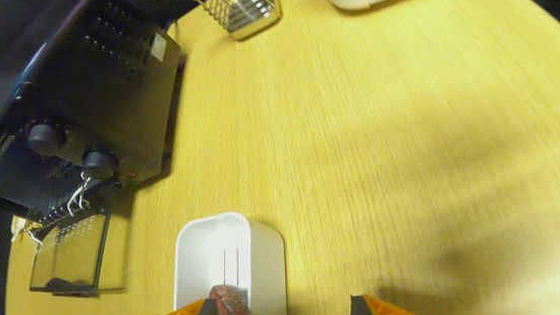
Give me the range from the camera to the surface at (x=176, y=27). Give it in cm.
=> 56.2
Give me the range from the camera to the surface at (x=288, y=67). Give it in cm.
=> 33.9
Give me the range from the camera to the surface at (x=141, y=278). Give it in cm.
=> 31.3
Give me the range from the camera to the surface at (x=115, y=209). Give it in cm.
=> 39.2
